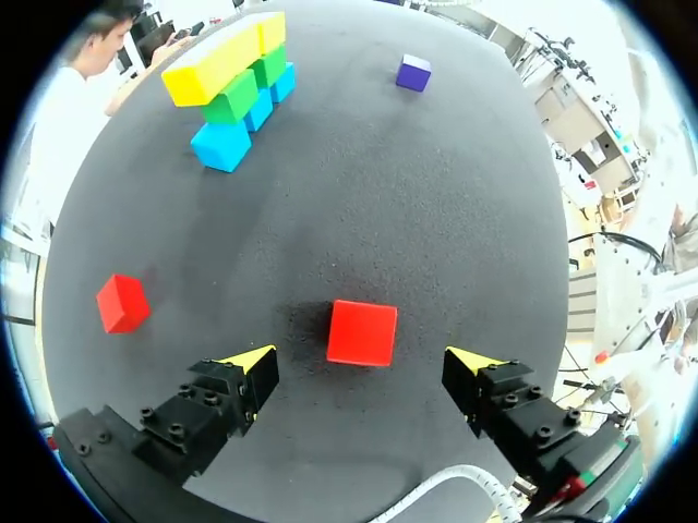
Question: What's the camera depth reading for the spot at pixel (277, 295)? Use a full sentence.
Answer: Seen from the camera, the spot at pixel (277, 295) lies at a depth of 128 mm.

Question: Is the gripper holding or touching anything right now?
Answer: No, nothing.

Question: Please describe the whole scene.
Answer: A wide-angle view looks down on a dark grey table with coloured blocks on it, some loose and some stacked together near the far left side. An open black gripper with yellow on its fingertips reaches in from the bottom. A person in white is at the upper left, and a cluttered, bright room can be seen on the right.

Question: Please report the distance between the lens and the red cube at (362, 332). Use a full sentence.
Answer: Relative to the camera, the red cube at (362, 332) sits at a depth of 103 mm.

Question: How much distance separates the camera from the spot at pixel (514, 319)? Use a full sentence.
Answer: The picture puts the spot at pixel (514, 319) at a depth of 149 mm.

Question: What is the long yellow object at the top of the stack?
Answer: It looks like a yellow block, or a row of blocks, resting on top of green ones.

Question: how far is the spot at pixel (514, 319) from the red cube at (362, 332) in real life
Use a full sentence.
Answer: The real-world distance between the red cube at (362, 332) and the spot at pixel (514, 319) is approximately 130 mm.

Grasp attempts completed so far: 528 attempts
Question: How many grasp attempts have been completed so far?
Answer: 528 attempts

